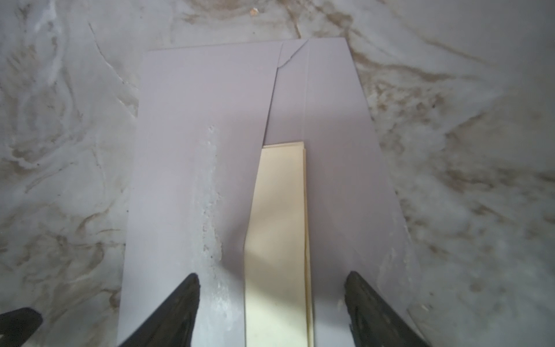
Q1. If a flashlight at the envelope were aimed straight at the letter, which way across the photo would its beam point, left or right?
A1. right

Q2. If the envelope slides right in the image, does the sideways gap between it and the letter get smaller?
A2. yes

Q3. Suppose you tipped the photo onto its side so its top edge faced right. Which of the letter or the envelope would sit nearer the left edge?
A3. the letter

